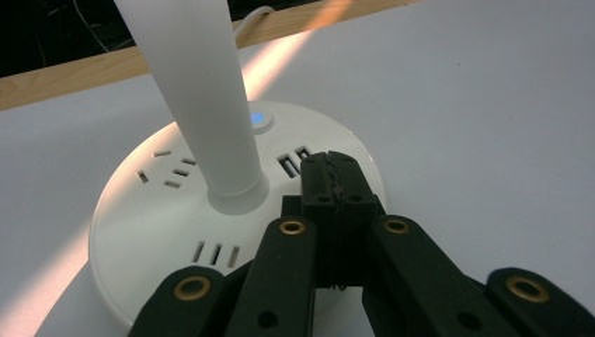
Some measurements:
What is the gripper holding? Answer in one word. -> Nothing
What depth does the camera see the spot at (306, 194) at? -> 82 mm
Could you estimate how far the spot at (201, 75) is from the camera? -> 73 mm
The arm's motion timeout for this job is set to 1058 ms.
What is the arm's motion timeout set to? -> 1058 ms
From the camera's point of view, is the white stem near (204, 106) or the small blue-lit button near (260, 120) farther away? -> The small blue-lit button
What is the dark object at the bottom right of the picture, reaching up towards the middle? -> It is a black robot gripper with its jaws together.
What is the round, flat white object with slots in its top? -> A power strip base with sockets
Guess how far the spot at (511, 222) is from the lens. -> 139 mm
